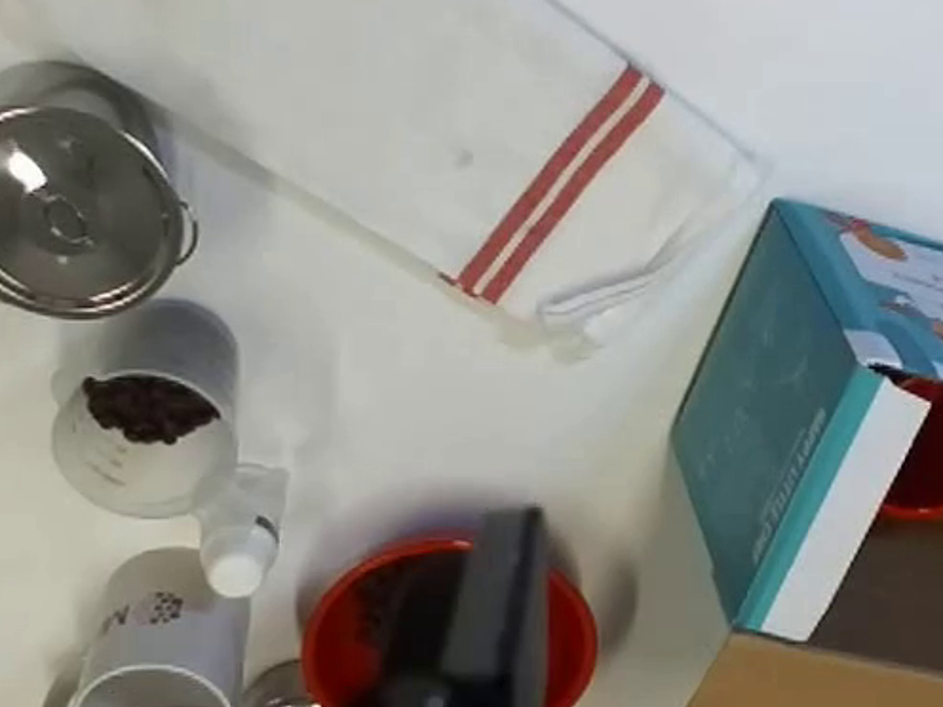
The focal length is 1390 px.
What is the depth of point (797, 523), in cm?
63.2
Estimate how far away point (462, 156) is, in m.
0.683
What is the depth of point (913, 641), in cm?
71.0
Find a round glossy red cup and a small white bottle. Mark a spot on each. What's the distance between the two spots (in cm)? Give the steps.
Round glossy red cup: pixel (339, 645), depth ~ 78.8 cm
Small white bottle: pixel (238, 512), depth ~ 73.1 cm
Difference across the image ~ 8.9 cm
Depth difference = 78.8 - 73.1 = 5.7 cm
Distance = sqrt(difference across the image**2 + depth difference**2) = sqrt(8.9**2 + 5.7**2) = 10.6 cm
